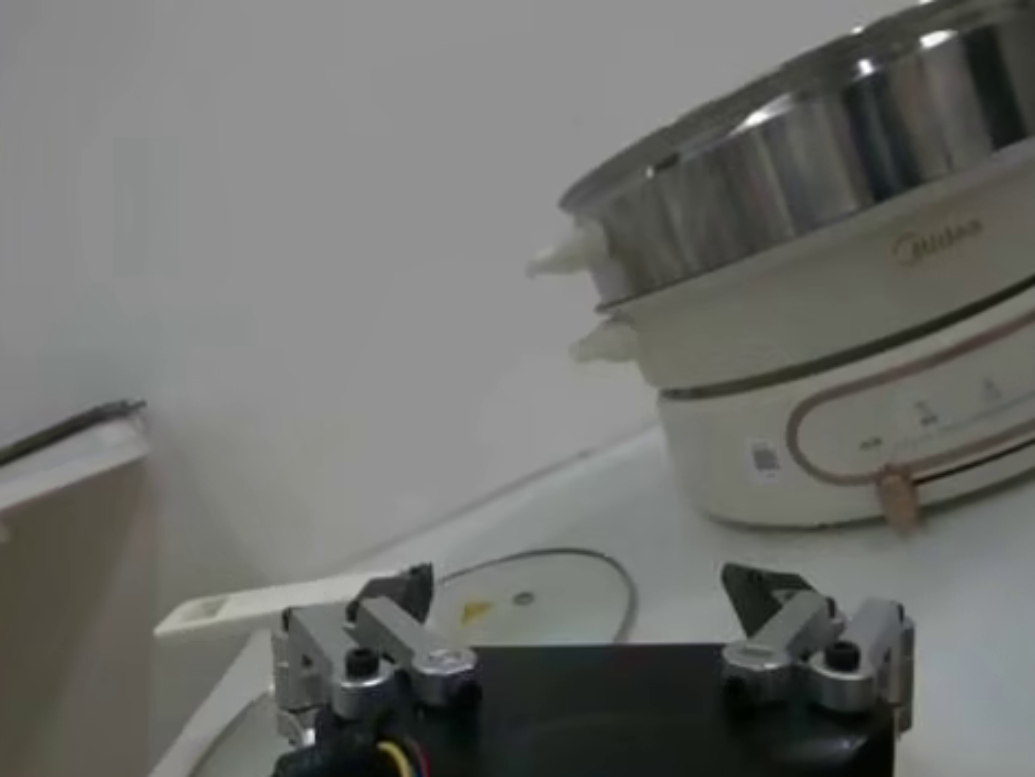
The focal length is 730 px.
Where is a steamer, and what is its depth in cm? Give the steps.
Position in the image: (824, 148)
Edge pixels: (762, 76), (976, 488)
Apparent size = sqrt((976 - 762)**2 + (488 - 76)**2) = 464 px
True size ~ 20.8 cm
Depth = focal length * true size / apparent size = 730 * 20.8 / 464 = 32.7 cm
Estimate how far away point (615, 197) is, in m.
0.381
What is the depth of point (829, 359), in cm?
33.7
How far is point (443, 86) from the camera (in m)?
0.709
